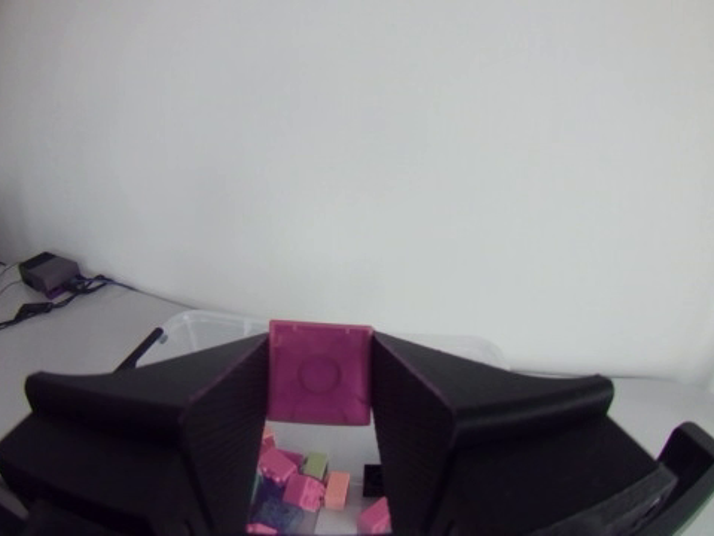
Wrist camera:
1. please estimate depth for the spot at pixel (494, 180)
approx. 39 cm
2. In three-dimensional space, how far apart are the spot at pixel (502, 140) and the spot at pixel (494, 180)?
approx. 5 cm
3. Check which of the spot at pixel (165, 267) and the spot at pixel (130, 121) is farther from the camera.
the spot at pixel (165, 267)
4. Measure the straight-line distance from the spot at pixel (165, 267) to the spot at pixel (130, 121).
approx. 30 cm
